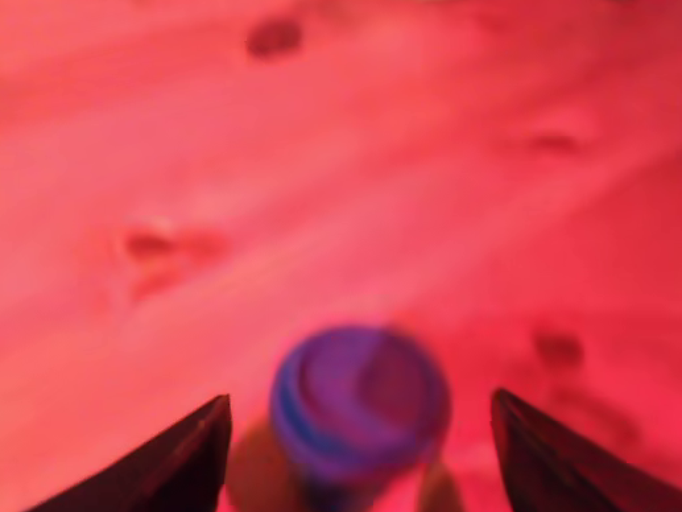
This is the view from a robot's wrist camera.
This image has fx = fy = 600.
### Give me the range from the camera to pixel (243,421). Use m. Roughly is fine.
0.15 m

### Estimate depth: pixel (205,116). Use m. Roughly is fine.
0.24 m

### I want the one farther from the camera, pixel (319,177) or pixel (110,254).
pixel (319,177)

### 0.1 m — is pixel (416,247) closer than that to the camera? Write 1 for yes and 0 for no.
0

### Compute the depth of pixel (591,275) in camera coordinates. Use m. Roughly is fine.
0.20 m

